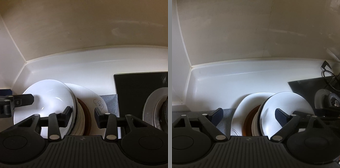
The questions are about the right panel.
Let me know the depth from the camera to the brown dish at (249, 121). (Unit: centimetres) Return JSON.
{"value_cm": 22}

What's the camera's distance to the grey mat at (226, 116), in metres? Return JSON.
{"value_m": 0.24}

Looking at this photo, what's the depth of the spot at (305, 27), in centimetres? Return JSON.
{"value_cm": 29}

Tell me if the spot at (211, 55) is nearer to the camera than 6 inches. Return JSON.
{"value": false}

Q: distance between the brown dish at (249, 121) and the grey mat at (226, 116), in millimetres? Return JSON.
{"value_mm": 68}

